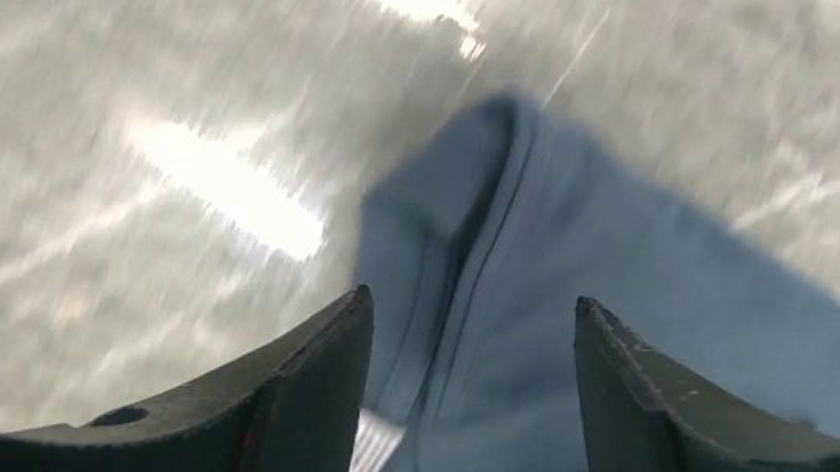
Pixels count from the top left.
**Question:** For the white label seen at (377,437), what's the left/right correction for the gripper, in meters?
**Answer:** 0.034 left

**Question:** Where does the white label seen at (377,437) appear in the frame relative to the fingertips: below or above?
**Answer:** Below

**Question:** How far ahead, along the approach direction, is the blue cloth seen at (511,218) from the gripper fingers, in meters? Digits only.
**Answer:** 0.043

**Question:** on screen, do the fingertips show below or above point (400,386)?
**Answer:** Above

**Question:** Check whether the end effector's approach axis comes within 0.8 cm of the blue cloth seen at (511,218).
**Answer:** Nope

